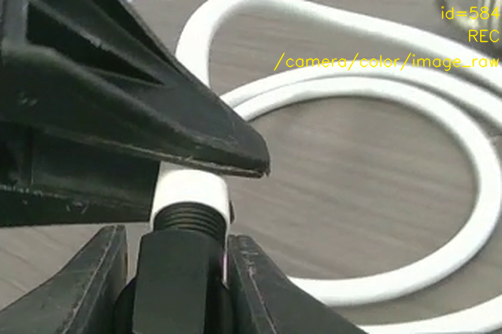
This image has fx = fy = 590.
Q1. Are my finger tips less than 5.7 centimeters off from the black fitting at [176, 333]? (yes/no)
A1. Yes

